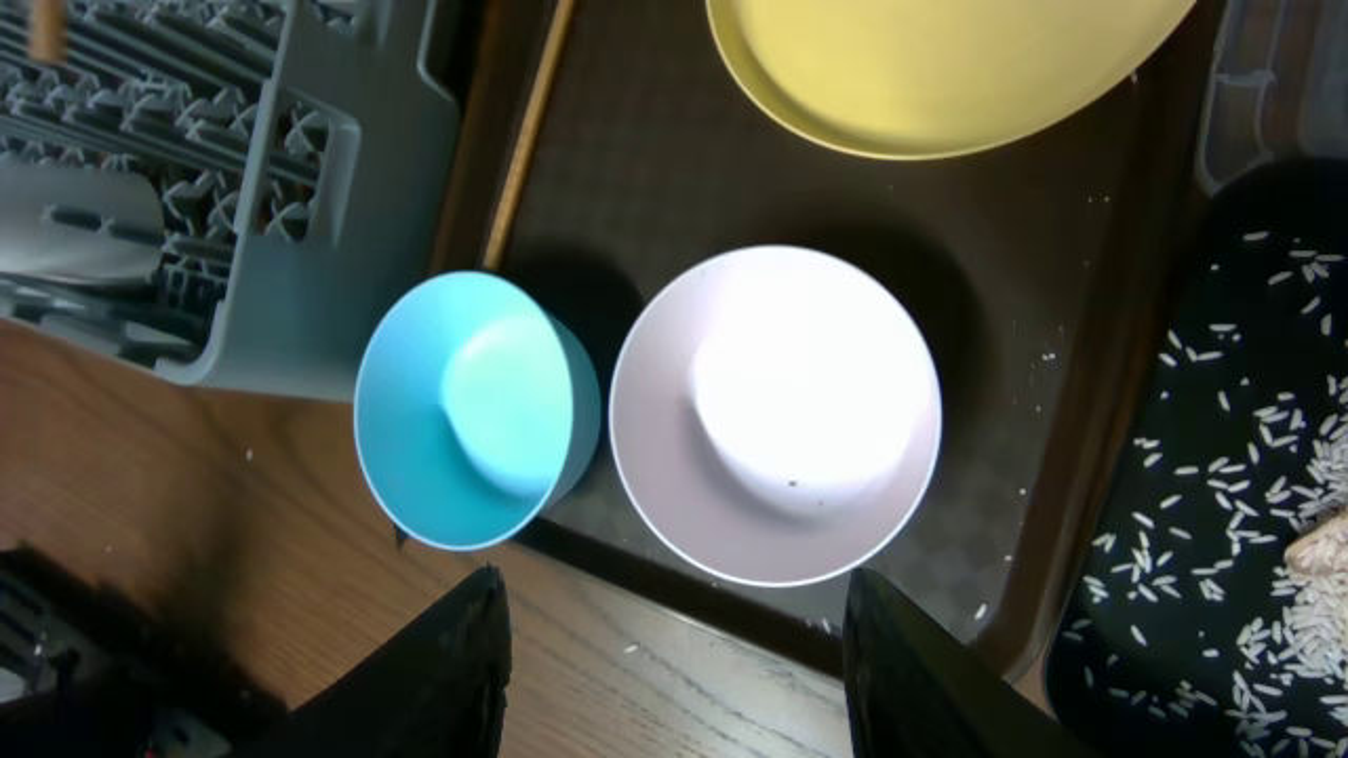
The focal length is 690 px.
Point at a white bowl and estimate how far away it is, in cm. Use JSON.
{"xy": [774, 407], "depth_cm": 28.3}
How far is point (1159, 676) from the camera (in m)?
0.229
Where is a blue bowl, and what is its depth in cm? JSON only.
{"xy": [474, 382], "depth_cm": 34.6}
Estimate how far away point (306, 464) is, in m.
0.396
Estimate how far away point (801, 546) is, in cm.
25.7
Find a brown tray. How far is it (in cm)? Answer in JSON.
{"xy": [1018, 238], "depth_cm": 25.4}
